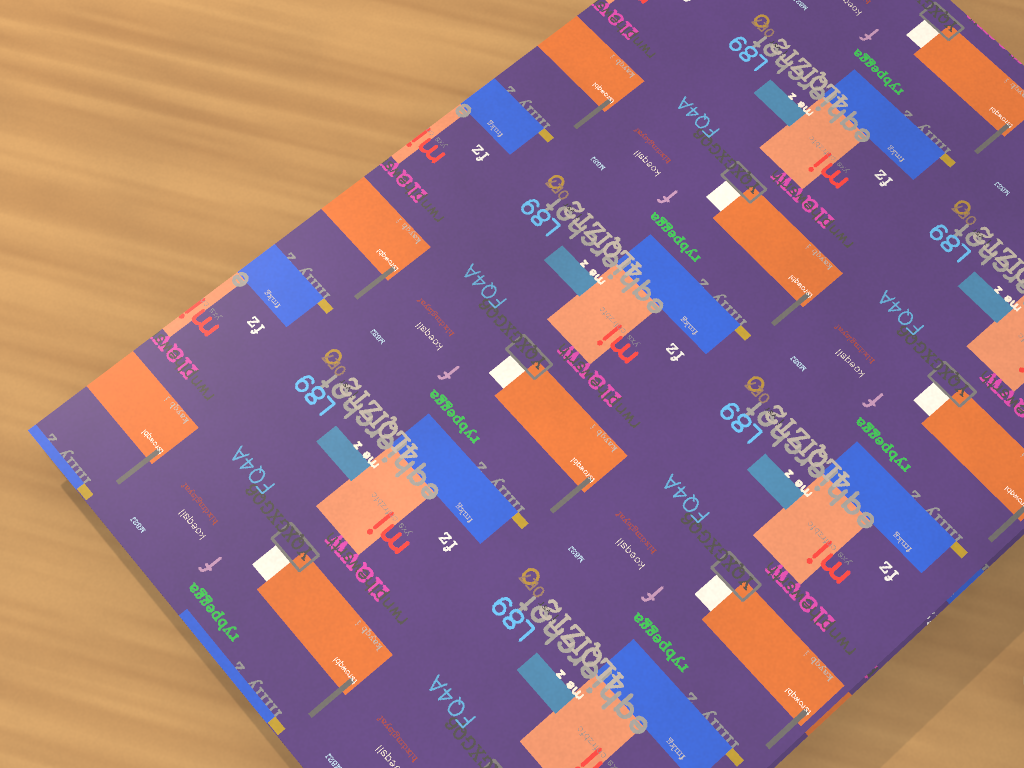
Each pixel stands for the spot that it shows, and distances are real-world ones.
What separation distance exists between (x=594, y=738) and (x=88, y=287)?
0.538ft

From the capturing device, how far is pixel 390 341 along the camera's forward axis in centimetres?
38.6

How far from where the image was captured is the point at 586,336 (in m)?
0.387

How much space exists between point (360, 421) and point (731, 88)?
12.4 centimetres

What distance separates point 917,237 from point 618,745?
14.0cm

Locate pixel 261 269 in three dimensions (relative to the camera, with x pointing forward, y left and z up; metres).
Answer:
(0.392, 0.059, 0.027)

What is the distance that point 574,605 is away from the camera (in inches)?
14.34

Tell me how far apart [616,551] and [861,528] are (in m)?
0.055

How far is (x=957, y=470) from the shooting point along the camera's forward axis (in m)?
0.376

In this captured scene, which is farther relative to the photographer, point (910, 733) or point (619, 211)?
point (619, 211)

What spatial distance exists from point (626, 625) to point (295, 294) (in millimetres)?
109

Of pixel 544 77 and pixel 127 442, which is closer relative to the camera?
pixel 127 442

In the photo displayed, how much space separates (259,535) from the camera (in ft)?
1.212

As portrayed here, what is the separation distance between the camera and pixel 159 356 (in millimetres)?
384

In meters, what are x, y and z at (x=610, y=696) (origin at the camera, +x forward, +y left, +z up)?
(0.357, -0.021, -0.067)

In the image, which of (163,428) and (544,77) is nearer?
(163,428)

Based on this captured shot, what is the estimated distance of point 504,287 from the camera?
1.283 feet

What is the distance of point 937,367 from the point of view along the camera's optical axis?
15.14 inches

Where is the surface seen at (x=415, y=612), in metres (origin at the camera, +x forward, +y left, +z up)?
(0.363, 0.021, -0.050)

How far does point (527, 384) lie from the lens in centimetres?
38.2

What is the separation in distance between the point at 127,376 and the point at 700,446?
13.2 centimetres
